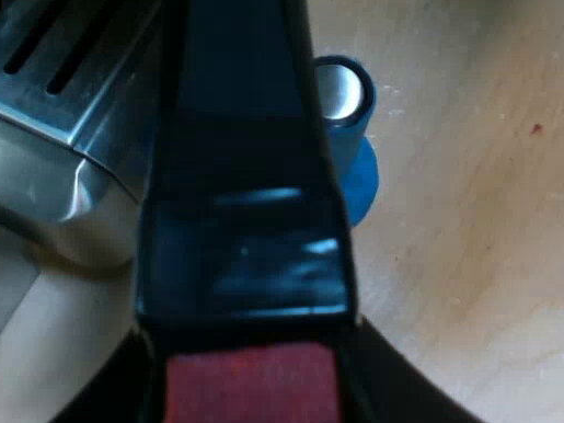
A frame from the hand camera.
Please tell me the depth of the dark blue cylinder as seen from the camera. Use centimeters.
About 18.9 centimetres.
